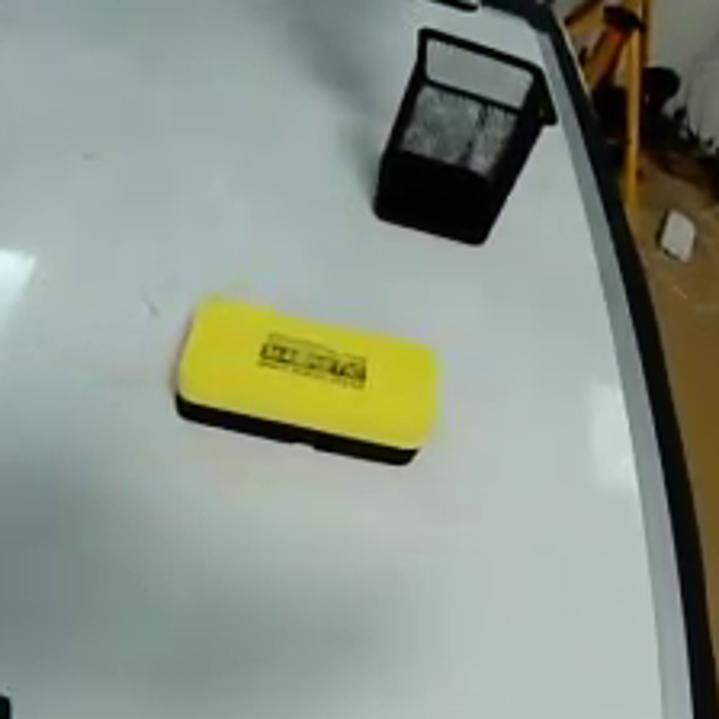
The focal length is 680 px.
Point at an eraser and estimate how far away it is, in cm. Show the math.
Pixel: (309, 377)
Edge pixels: (181, 350), (435, 406)
Span in the image = √((435 - 181)² + (406 - 350)²) = 260 px
Actual span ≈ 11.1 cm
Depth = focal length × actual span / span in the image = 680 × 11.1 / 260 = 29.0 cm
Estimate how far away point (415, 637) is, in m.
0.26
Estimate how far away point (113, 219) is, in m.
0.33
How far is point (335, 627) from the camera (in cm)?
25.2
